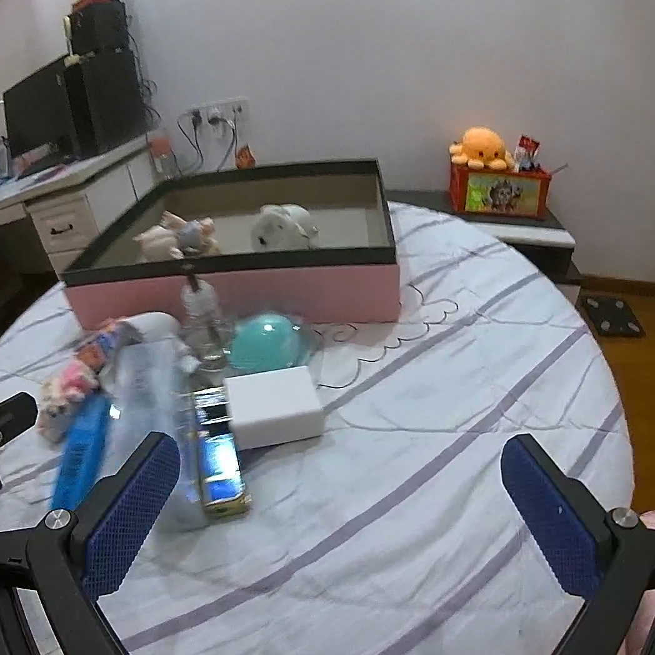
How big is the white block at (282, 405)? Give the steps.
Physical span ≈ 4.8 cm
Endpoints: (229, 414), (318, 400)
Span in pixels = √((318 - 229)² + (414 - 400)²) = 90 px
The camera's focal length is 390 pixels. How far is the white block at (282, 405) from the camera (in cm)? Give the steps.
Depth = focal length × physical span / span in pixels = 390 × 4.8 / 90 = 20.8 cm
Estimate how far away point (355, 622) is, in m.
0.124
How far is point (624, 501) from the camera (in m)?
0.149
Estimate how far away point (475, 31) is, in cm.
94.4
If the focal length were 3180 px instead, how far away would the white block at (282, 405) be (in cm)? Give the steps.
Depth = focal length × physical span / span in pixels = 3180 × 4.8 / 90 = 169.6 cm
